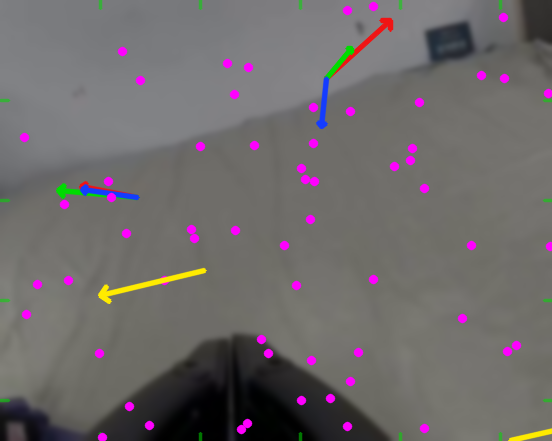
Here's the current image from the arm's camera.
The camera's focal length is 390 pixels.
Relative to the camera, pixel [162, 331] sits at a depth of 45.7 cm.
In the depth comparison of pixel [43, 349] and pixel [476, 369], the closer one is pixel [476, 369].
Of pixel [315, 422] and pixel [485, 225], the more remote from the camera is pixel [485, 225].
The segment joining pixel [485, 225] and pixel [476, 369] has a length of 21.3 cm.
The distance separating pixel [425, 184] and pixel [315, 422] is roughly 56.0 cm.
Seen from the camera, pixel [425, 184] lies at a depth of 57.4 cm.
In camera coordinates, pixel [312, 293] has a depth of 45.4 cm.
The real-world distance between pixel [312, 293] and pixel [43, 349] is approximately 37.9 cm.
